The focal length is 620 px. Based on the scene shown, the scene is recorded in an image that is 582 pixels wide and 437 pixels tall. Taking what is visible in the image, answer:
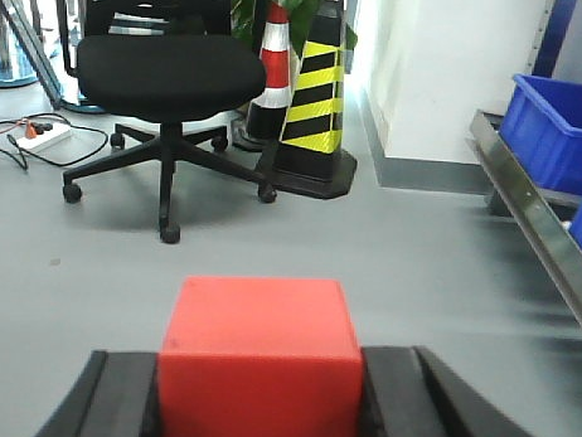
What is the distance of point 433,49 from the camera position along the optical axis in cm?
193.3

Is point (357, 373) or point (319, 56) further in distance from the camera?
point (319, 56)

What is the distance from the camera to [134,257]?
1.708 meters

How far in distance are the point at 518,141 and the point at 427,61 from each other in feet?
1.473

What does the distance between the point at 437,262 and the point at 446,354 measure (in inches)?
14.83

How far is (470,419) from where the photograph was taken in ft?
0.298

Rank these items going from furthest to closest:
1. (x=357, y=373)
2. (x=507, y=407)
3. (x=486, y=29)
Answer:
(x=486, y=29), (x=507, y=407), (x=357, y=373)

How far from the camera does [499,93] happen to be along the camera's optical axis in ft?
6.511

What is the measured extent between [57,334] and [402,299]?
87.1 centimetres

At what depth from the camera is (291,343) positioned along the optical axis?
0.101 m

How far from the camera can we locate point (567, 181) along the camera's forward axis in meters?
1.459

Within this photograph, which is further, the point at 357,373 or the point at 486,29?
the point at 486,29

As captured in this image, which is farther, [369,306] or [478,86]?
[478,86]

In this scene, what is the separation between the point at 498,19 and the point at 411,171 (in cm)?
54.5

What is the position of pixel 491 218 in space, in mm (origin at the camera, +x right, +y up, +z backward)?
(646, 0, -2059)

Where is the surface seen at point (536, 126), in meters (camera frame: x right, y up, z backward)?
(0.593, 0.224, -1.562)

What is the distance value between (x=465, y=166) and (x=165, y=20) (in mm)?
1103

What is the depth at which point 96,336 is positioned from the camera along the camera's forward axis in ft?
4.705

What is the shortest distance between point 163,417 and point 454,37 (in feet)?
6.452

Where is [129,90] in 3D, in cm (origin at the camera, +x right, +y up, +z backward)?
(-41.5, 33.1, -158.0)

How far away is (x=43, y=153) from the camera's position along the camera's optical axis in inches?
86.24

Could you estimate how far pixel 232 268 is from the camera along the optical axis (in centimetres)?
171.3

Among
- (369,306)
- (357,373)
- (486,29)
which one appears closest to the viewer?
(357,373)
